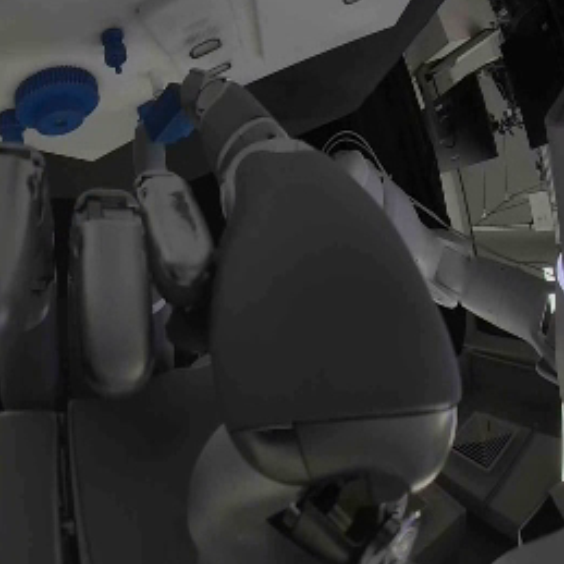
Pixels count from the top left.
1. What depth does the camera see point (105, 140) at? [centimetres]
25.7
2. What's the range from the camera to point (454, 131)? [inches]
54.2
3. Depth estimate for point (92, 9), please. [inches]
3.9
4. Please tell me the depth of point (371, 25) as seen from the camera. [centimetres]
23.9
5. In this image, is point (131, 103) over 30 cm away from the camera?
No
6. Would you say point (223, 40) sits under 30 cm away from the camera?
Yes
